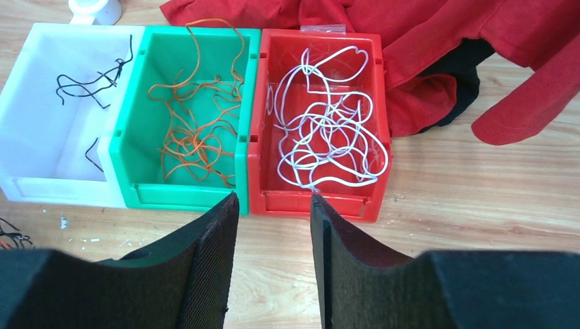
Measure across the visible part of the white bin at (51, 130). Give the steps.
Real size ~ 18.4 cm
Edge pixels: (63, 203), (74, 25)
Size in the image = sqrt((74 - 63)**2 + (203 - 25)**2) = 178 px
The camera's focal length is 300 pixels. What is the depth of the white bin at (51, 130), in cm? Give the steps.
Distance = focal length * real size / size in the image = 300 * 18.4 / 178 = 31.0 cm
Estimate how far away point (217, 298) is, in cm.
10.1
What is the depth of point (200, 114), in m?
0.350
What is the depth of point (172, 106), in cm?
34.6
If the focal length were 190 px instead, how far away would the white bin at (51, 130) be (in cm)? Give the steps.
Distance = focal length * real size / size in the image = 190 * 18.4 / 178 = 19.6 cm
